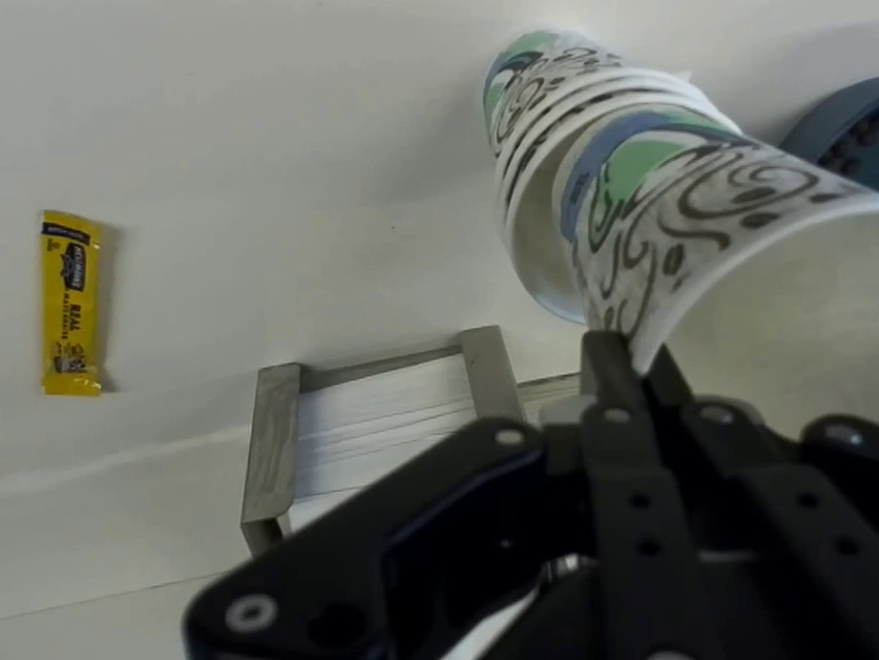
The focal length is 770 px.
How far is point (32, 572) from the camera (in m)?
0.505
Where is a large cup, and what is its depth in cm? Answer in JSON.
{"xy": [821, 290], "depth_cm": 19.1}
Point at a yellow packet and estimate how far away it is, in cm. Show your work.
Position in the image: (69, 235)
Endpoints: (43, 303), (96, 303)
Span in pixels = 96 - 43 = 53 px
Physical span ≈ 2.6 cm
Distance from the camera = focal length × physical span / span in pixels = 770 × 2.6 / 53 = 37.8 cm
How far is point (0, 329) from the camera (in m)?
0.398
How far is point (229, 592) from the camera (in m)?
0.089
